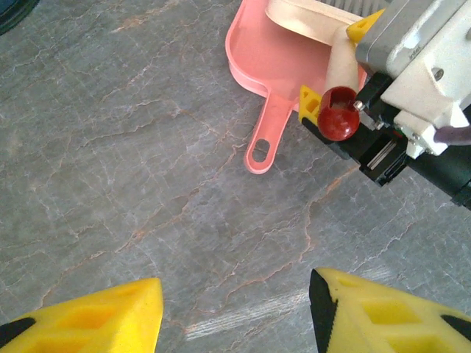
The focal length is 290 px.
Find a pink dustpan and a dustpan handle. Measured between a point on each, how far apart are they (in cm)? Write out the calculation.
Pink dustpan: pixel (274, 60), depth ≈ 29.5 cm
Dustpan handle: pixel (277, 109), depth ≈ 26.3 cm
Difference across the image ≈ 5.8 cm
Depth difference = 29.5 - 26.3 = 3.2 cm
Total distance = sqrt(difference across the image^2 + depth difference^2) = sqrt(5.8^2 + 3.2^2) = 6.6 cm
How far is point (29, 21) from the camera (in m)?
0.279
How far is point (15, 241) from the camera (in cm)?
26.4
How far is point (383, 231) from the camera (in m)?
0.294
